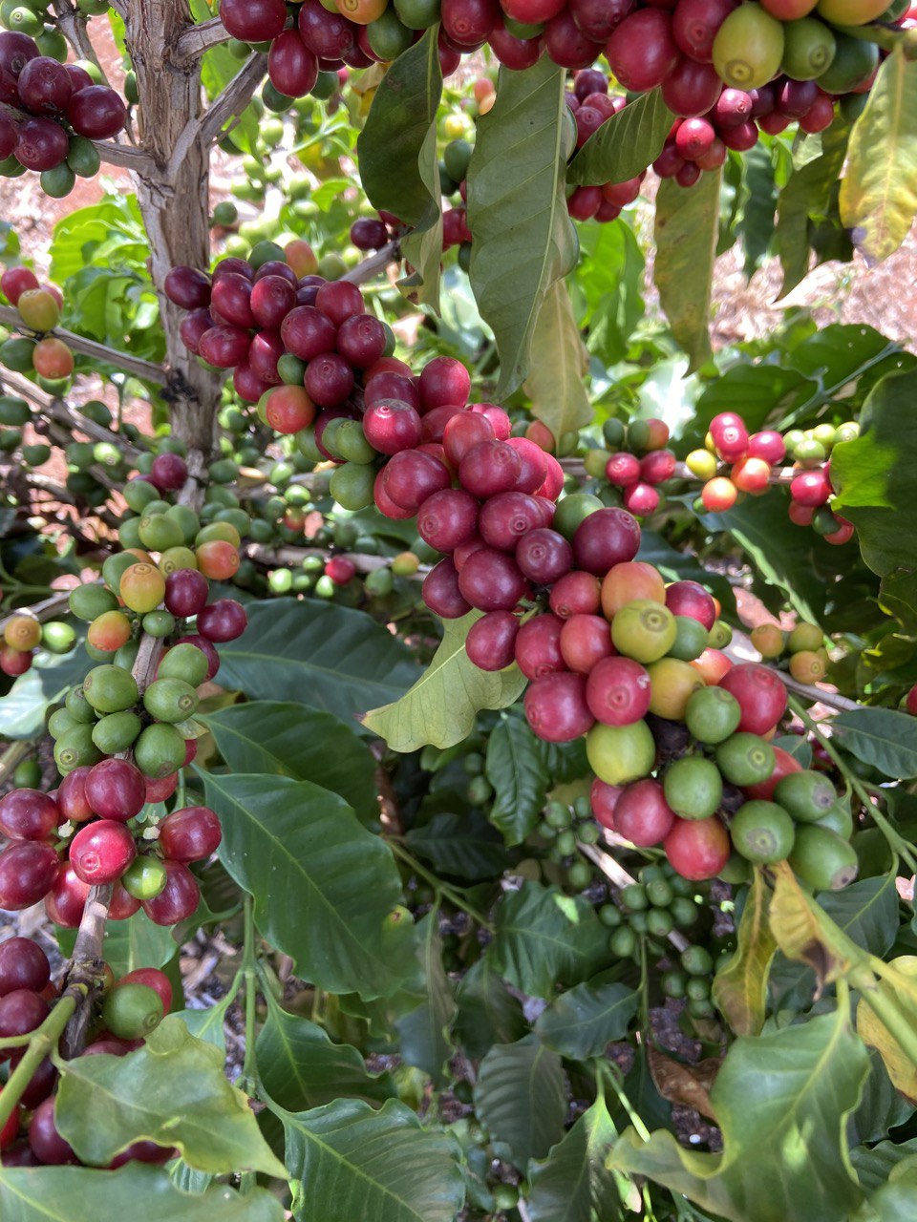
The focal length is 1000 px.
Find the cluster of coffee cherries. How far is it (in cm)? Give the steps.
Location: (721, 785)
Edge pixels: (594, 728), (854, 851)
Span in the image = √((854 − 594)² + (851 − 728)²) = 288 px
True span ≈ 5.9 cm
Distance from the camera = focal length × true span / span in the image = 1000 × 5.9 / 288 = 20.5 cm
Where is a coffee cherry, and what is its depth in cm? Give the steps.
Location: (558, 707)
Edge pixels: (549, 675), (566, 741)
Span in the image = √((566 − 549)² + (741 − 675)²) = 68 px
True span ≈ 1.4 cm
Distance from the camera = focal length × true span / span in the image = 1000 × 1.4 / 68 = 20.6 cm
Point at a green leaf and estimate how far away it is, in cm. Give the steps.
Location: (521, 209)
Edge pixels: (501, 400), (538, 60)
Span in the image = √((538 − 501)² + (400 − 60)²) = 342 px
True span ≈ 9.2 cm
Distance from the camera = focal length × true span / span in the image = 1000 × 9.2 / 342 = 26.9 cm
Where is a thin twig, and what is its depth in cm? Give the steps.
Location: (225, 105)
Edge pixels: (170, 166), (266, 56)
Span in the image = √((266 − 170)² + (166 − 56)²) = 146 px
True span ≈ 4.4 cm
Distance from the camera = focal length × true span / span in the image = 1000 × 4.4 / 146 = 30.1 cm
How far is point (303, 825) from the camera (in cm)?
36.4
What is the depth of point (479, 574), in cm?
22.8
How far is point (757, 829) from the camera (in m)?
0.20
